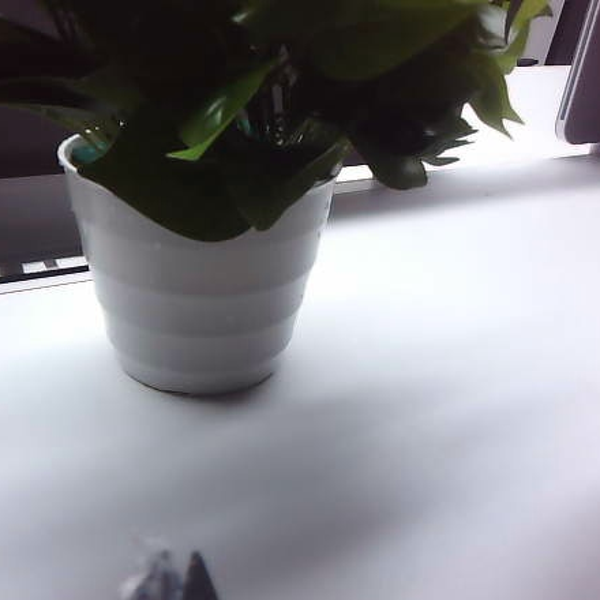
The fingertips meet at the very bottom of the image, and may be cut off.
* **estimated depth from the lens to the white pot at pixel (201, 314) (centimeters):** 33.9
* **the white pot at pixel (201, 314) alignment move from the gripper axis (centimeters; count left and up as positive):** (+1.3, -7.8)
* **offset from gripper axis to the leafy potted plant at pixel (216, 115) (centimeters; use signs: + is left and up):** (-0.1, +4.2)
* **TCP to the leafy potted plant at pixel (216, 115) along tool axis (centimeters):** 14.5
